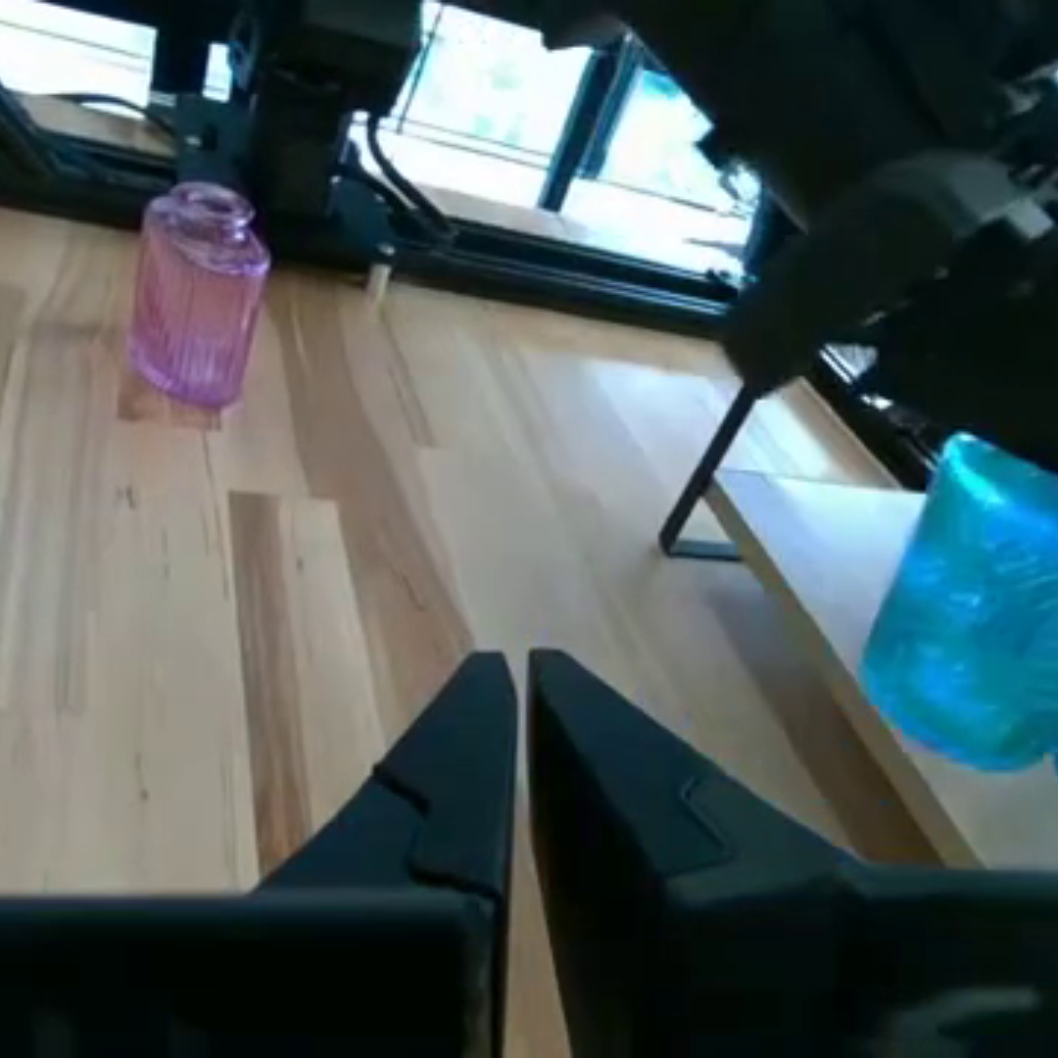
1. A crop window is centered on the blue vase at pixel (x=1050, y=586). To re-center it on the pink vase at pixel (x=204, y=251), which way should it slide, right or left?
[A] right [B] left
[B] left
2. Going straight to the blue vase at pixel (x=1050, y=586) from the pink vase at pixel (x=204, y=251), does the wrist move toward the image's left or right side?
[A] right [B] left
[A] right
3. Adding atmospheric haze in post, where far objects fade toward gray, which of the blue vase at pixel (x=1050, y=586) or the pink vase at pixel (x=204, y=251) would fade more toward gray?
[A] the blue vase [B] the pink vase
[B] the pink vase
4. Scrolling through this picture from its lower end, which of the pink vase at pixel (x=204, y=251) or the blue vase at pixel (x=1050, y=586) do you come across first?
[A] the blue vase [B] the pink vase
[A] the blue vase
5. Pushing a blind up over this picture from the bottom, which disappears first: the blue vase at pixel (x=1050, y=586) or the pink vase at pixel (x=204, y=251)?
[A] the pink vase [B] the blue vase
[B] the blue vase
